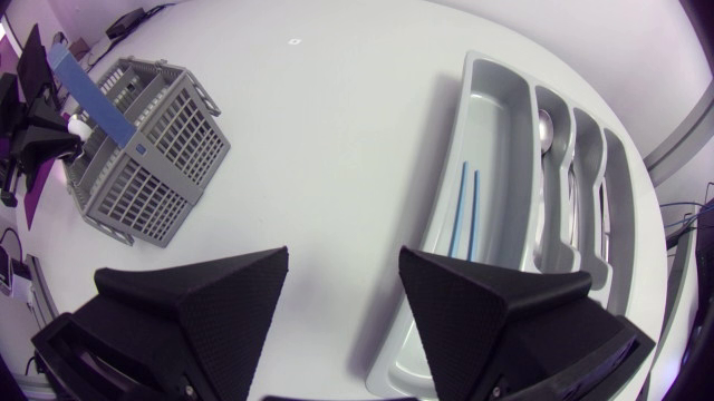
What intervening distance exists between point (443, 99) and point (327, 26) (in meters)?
0.24

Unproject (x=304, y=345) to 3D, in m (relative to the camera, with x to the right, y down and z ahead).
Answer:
(-0.036, 0.133, 0.181)

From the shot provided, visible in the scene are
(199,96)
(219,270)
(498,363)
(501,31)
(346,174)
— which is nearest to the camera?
(498,363)

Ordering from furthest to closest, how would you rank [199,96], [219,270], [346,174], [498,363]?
1. [346,174]
2. [199,96]
3. [219,270]
4. [498,363]

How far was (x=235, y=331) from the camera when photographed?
0.06 m

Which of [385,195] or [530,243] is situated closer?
[530,243]

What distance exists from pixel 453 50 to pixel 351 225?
1.044ft

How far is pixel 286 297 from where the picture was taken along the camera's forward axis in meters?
0.20

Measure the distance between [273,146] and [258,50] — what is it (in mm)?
208

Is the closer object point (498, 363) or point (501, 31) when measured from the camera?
point (498, 363)

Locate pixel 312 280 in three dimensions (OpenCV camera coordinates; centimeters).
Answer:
(-2.9, 7.9, 20.6)

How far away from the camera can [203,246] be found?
220 millimetres

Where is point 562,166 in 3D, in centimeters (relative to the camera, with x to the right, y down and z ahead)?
(24.6, -2.4, 21.0)

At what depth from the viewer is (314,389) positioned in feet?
0.54

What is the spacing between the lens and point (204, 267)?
0.211 ft

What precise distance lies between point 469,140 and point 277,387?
0.31 metres

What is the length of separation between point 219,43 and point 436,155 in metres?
0.43

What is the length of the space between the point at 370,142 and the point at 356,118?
3.6 centimetres

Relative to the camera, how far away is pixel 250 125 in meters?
0.28

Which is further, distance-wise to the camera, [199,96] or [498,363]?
[199,96]

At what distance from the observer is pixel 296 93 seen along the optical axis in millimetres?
299

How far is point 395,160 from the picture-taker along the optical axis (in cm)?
25.2

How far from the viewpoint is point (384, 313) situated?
0.628 ft
